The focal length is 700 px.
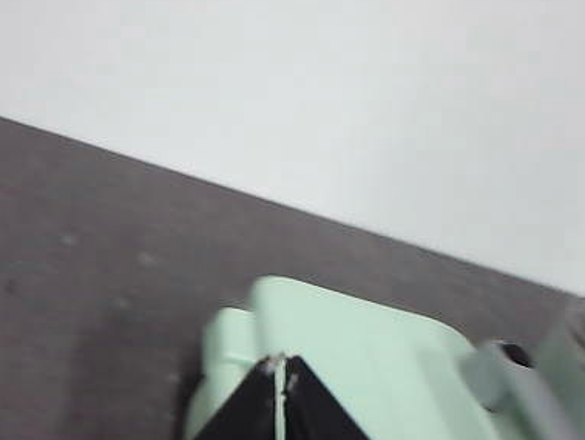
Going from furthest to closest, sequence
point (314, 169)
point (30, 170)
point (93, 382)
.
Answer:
1. point (314, 169)
2. point (30, 170)
3. point (93, 382)

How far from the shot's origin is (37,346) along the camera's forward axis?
1.450 feet

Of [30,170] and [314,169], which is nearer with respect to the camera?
[30,170]

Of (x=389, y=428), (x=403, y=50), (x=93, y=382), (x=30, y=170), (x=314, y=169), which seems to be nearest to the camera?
(x=389, y=428)

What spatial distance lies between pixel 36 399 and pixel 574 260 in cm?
72.3

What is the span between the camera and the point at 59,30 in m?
0.671

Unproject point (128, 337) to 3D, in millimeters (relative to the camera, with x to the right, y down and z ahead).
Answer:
(-113, 81, 485)

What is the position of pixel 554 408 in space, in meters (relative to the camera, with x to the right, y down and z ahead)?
(0.139, 0.100, 0.378)

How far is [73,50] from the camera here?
2.240 ft

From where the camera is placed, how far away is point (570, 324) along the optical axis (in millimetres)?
439

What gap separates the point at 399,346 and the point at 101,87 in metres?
0.427

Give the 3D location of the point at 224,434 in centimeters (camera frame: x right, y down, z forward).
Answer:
(-0.9, 2.8, 9.3)

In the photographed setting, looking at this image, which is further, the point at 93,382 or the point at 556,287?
the point at 556,287

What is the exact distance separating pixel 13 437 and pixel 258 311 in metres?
0.151

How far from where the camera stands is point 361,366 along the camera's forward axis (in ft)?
1.329

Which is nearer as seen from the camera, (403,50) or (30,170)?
(30,170)

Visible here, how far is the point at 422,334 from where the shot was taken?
1.543ft

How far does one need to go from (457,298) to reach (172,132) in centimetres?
35.4

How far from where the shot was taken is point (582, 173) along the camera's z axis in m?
0.849

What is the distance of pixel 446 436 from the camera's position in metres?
0.380

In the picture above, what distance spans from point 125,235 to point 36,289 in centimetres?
12.1

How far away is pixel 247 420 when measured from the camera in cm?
9.7

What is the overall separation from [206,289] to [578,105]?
1.616 feet
